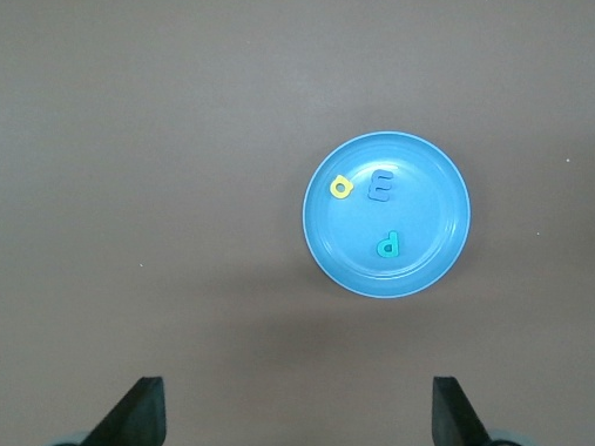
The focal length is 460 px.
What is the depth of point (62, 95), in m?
0.538
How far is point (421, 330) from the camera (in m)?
0.574
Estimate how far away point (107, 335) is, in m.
0.570
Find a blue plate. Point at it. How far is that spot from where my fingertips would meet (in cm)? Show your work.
Where the fingertips would meet: at (300, 387), depth ~ 16.4 cm
Blue plate: at (386, 215), depth ~ 55.2 cm
Forward = object depth - fingertip depth = 55.2 - 16.4 = 38.8 cm
Right of the fingertips ~ 8.0 cm
Down from the fingertips ~ -6.2 cm
Distance = sqrt(forward**2 + right**2 + down**2) = sqrt(38.8**2 + 8.0**2 + (-6.2)**2) = 40.1 cm
